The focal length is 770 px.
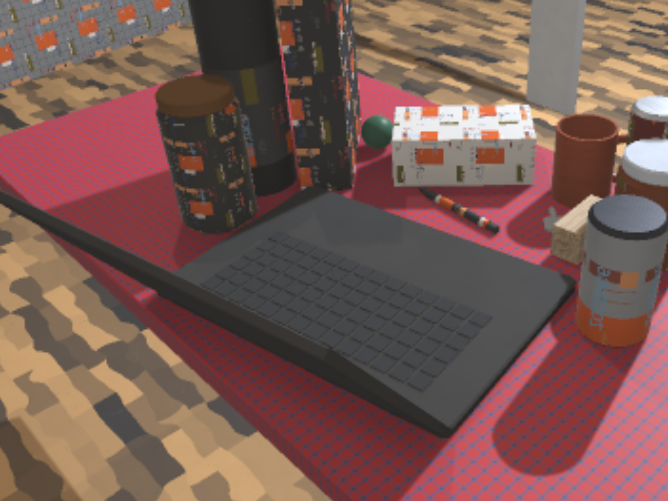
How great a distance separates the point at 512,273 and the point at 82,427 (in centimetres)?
107.9

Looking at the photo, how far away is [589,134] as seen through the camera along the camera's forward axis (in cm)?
85.7

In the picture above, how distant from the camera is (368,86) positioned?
3.835 ft

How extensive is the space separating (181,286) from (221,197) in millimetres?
366

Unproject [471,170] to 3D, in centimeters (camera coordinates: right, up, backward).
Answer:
(16.1, 9.4, -89.3)

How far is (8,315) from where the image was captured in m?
1.86

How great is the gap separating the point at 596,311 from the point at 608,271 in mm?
45

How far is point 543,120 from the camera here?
2.45 meters

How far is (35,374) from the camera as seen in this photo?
1.68 meters

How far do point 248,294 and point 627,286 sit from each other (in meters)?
0.35

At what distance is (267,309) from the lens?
727 mm

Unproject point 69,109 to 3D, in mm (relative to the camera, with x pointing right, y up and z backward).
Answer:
(-906, 487, -2808)

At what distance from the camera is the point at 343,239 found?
0.81m

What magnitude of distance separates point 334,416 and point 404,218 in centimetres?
28.2

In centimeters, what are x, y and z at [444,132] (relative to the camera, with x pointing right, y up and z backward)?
(12.9, 13.7, -89.0)

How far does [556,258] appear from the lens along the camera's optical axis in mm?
772

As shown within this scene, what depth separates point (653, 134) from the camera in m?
0.73
